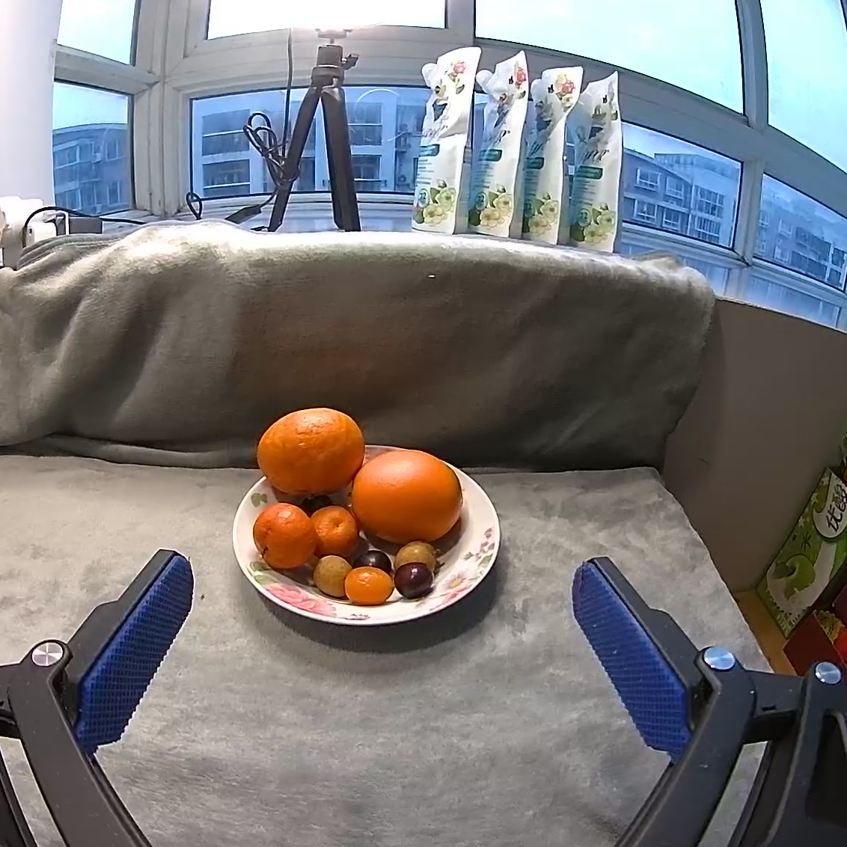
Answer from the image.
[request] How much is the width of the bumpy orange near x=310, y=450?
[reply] 0.075 m
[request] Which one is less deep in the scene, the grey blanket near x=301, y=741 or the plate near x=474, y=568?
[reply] The grey blanket
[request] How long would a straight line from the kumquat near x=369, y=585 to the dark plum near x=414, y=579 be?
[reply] 0.027 m
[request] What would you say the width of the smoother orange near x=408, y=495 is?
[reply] 0.075 m
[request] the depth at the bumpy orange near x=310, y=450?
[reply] 0.295 m
